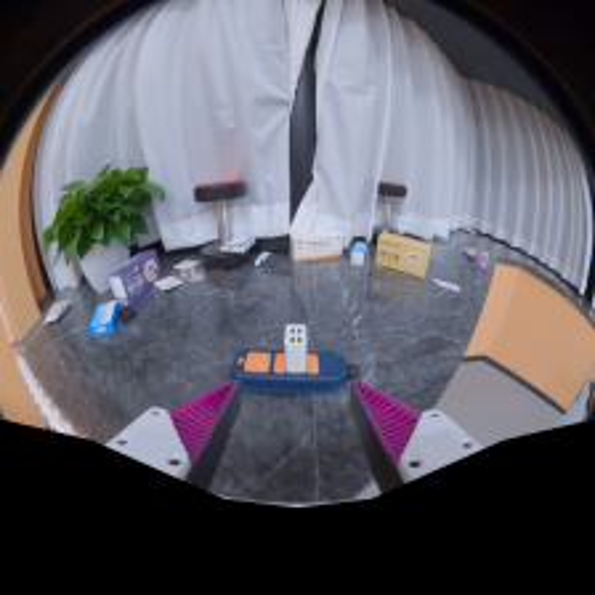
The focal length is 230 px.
quick check: the cardboard box at [405, 256] or the dark blue power strip at [293, 381] closer to cam?
(A) the cardboard box (B) the dark blue power strip
Answer: B
What's the spatial distance between the dark blue power strip at [293, 381] and the white charger at [298, 341]?
(A) 2.3 in (B) 4.2 in (C) 7.6 in (D) 1.3 in
Answer: A
what's the gap in depth from the white charger at [298, 341] to the low dark stand at [219, 192]
(A) 7.4 in (B) 23.8 in (C) 16.1 in (D) 10.9 in
Answer: D
For this image, determine the depth of the purple box at [136, 269].
(A) 56.3 in (B) 20.7 in (C) 34.1 in
Answer: B
how much further back is the surface at [428, 195] compared to the surface at [274, 147]
(A) 11.9 in (B) 7.5 in (C) 30.3 in (D) 19.0 in
Answer: A
What's the length of the vector from the surface at [274, 147] to the purple box at [136, 269]?
(A) 2.6 in (B) 10.5 in (C) 5.2 in (D) 21.3 in
Answer: D
Now find how far the surface at [314, 197] is from the low dark stand at [219, 192].
(A) 12.4 in (B) 5.5 in (C) 3.7 in (D) 8.3 in
Answer: A
The grey marbled floor at [399, 306] further away than the surface at [458, 248]?
(A) No (B) Yes
Answer: A
